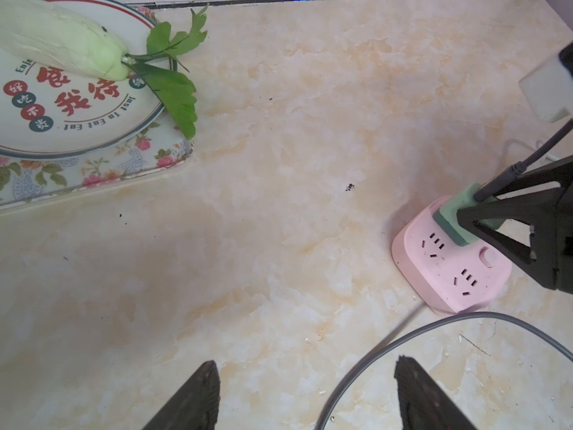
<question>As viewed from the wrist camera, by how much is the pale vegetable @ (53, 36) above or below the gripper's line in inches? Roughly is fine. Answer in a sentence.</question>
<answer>Aligning the fingers with the pale vegetable @ (53, 36), as seen in the wrist camera, takes a vertical move of 5 inches up.</answer>
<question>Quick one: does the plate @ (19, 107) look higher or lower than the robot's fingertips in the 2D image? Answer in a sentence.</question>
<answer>The plate @ (19, 107) is higher in the 2D image.</answer>
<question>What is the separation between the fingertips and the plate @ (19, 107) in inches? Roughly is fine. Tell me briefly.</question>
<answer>Distance from the fingertips to the plate @ (19, 107): 14 inches.</answer>
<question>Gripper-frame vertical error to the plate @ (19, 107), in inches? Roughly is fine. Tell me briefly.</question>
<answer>It's 3 inches up.</answer>
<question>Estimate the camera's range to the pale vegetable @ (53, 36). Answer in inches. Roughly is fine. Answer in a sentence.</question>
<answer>The pale vegetable @ (53, 36) lies at roughly 9 inches from the camera.</answer>
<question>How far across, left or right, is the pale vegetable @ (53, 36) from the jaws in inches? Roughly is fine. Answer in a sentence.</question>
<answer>The lateral offset of the pale vegetable @ (53, 36) from the gripper fingertips is 9 inches left.</answer>
